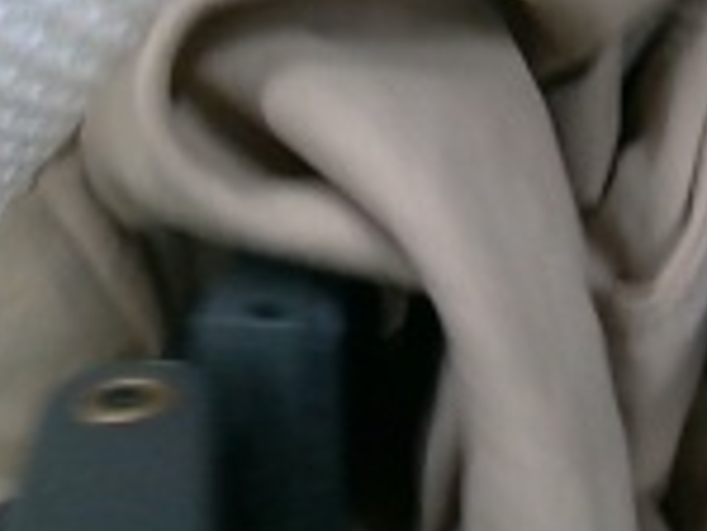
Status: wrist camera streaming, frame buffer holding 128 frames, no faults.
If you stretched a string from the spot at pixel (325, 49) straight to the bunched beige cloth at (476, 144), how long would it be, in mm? Roughly 14 millimetres
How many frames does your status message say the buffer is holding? The buffer is holding 128 frames.
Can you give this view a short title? Draped Fabric Beside Dark Gripper Parts
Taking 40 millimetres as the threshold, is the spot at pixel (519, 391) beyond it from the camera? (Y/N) Y
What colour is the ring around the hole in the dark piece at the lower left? Gold or brass-coloured
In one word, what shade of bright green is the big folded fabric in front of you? Beige
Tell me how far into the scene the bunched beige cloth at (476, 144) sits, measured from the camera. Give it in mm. Roughly 79 millimetres
